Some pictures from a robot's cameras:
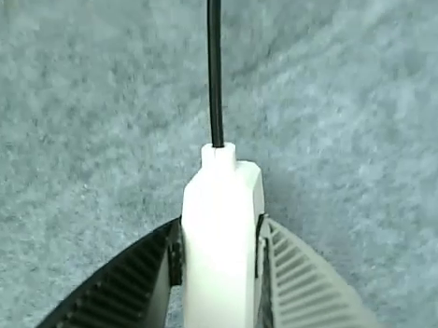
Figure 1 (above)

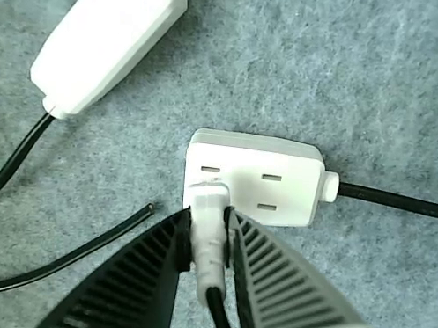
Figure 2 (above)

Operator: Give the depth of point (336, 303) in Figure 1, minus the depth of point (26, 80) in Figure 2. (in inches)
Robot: -2.4
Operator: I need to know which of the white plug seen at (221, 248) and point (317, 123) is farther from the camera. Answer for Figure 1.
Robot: point (317, 123)
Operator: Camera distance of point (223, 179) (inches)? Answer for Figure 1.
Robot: 5.0
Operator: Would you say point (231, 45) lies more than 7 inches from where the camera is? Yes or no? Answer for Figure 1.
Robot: No
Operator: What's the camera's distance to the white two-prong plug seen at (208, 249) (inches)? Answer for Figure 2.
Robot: 4.9
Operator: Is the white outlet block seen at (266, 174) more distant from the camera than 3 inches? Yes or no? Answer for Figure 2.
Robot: Yes
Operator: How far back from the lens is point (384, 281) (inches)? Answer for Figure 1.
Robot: 6.8
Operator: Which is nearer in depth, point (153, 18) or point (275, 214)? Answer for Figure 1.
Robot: point (153, 18)
